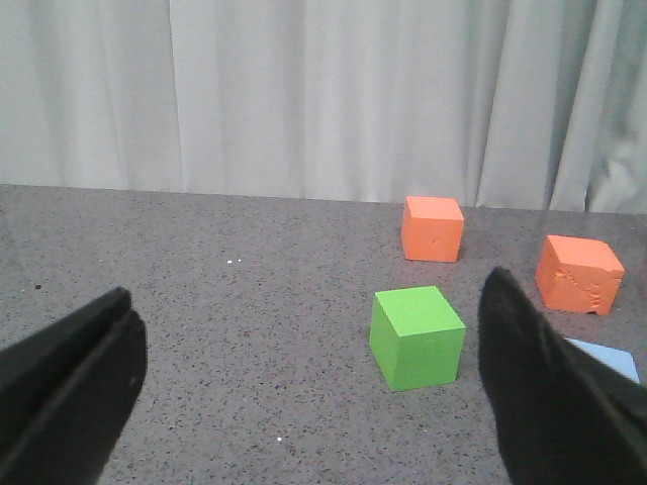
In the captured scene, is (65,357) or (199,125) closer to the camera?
(65,357)

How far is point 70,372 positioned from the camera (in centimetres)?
7.5

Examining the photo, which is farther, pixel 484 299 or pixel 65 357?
pixel 484 299

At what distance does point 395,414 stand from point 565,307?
0.245 m

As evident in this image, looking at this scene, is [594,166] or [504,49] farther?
[594,166]

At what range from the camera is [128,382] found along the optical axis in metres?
0.091

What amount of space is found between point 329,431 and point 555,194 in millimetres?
529

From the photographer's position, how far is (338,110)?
0.694 meters

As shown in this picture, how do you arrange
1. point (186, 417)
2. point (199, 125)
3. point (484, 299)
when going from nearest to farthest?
point (484, 299), point (186, 417), point (199, 125)

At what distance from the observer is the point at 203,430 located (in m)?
0.387

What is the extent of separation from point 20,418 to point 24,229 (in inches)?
26.52

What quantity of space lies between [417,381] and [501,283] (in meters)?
0.358

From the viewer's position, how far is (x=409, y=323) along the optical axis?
1.352ft

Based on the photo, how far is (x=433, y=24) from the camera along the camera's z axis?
0.635 meters

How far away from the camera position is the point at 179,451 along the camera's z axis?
0.371 metres

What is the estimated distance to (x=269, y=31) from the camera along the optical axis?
0.649 meters

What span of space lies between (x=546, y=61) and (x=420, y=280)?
33.2 centimetres

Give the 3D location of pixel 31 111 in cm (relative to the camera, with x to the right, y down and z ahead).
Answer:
(-41.6, -15.4, 71.0)

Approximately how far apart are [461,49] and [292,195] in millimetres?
312

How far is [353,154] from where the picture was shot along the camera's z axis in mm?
723

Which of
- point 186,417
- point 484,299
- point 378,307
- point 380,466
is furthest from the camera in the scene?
point 378,307

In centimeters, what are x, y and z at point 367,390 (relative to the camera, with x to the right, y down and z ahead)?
(3.7, 14.7, 42.8)

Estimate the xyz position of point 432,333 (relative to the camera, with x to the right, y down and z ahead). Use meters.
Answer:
(0.088, 0.093, 0.405)
